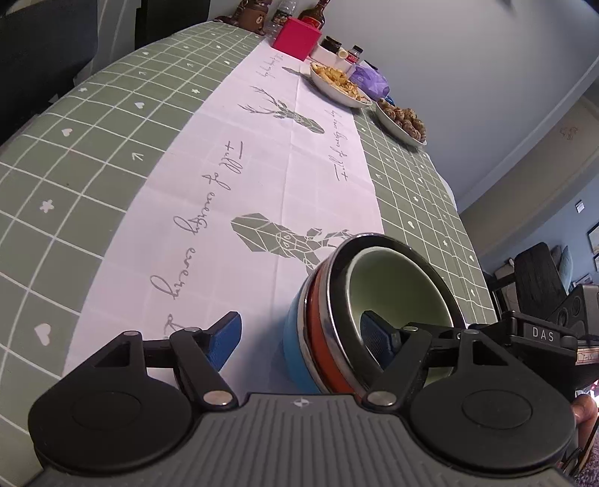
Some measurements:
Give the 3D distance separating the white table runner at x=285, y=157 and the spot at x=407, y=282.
approx 24.5 cm

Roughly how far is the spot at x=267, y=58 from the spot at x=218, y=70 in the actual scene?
About 24.5 cm.

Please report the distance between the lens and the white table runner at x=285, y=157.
The camera is 35.8 cm from the white table runner at x=285, y=157.

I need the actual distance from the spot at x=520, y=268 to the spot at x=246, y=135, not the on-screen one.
Straight line: 104.7 cm.

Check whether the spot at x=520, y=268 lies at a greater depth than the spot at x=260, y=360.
yes

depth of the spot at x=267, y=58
Estimated at 60.2 cm.

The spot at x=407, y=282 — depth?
Depth: 18.5 cm.

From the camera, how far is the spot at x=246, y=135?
Maybe 34.5 cm.

